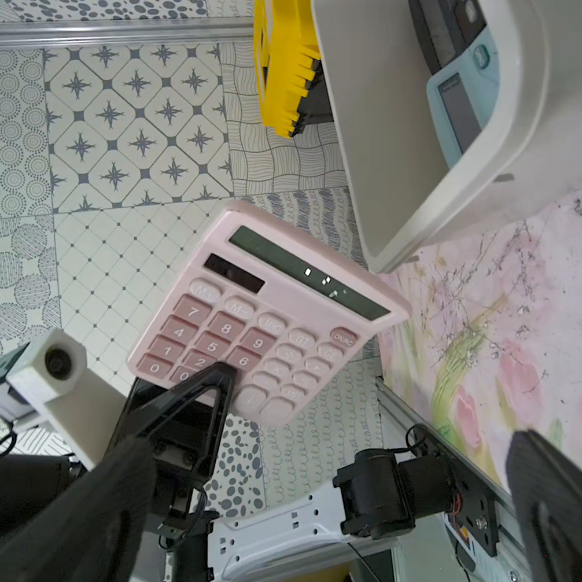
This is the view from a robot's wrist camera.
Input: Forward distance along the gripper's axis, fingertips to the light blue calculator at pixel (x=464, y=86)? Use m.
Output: Approximately 0.254 m.
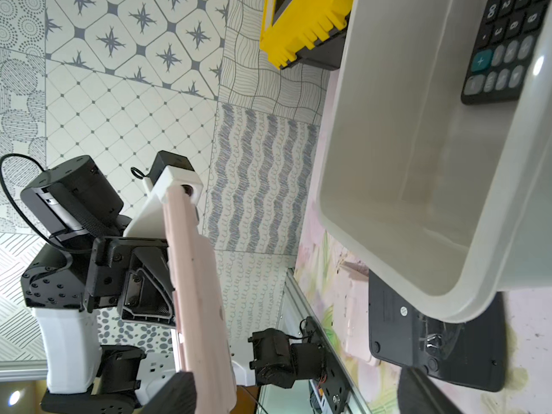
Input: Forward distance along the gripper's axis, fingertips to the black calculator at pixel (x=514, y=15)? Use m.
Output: Approximately 0.241 m.
